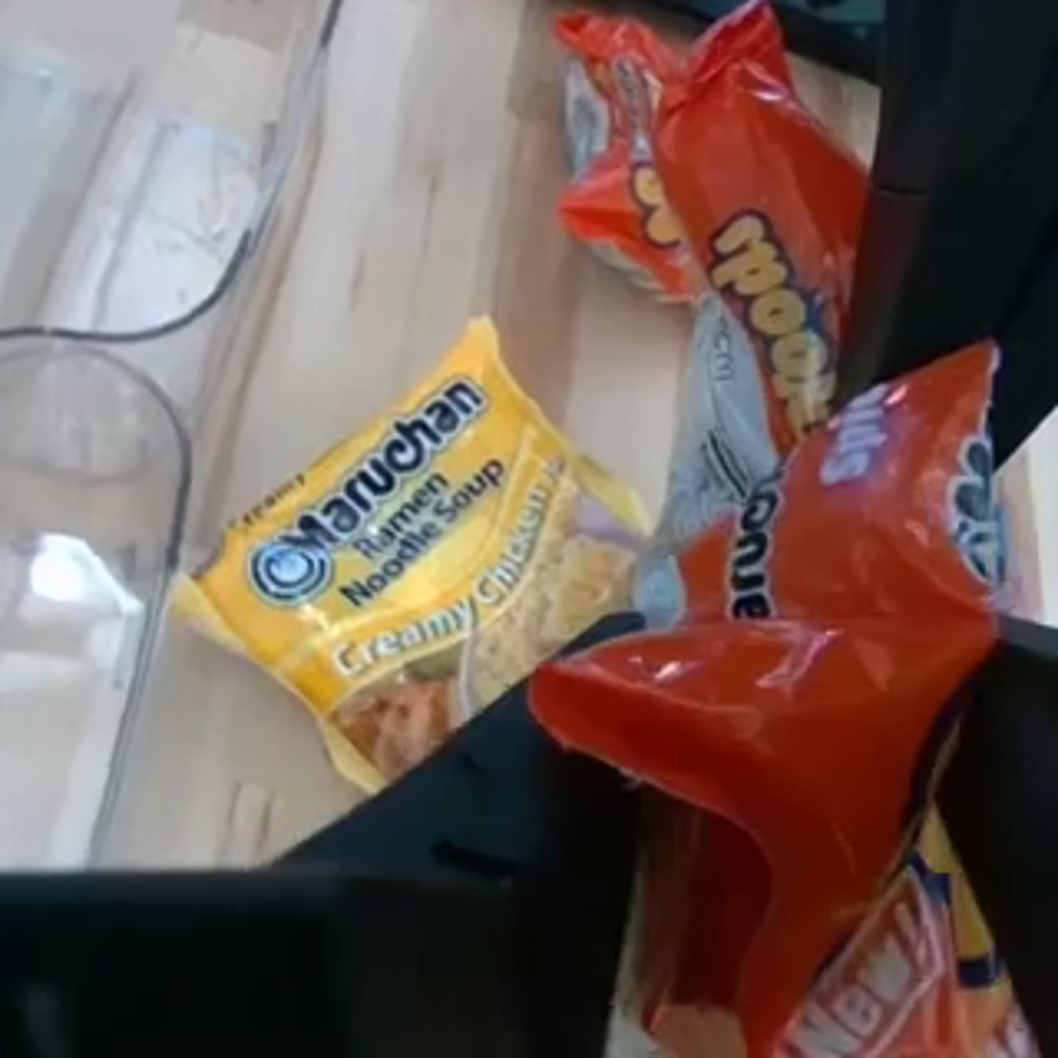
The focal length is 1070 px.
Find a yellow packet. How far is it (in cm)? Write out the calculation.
Position in the image: (408, 576)
Edge pixels: (288, 682), (570, 447)
Size in pixels = sqrt((570 - 288)**2 + (682 - 447)**2) = 367 px
Physical size ~ 12.0 cm
Distance from the camera = focal length * physical size / size in pixels = 1070 * 12.0 / 367 = 35.0 cm
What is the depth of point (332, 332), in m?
0.39
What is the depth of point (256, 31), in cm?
43.7
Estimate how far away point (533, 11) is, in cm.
50.6
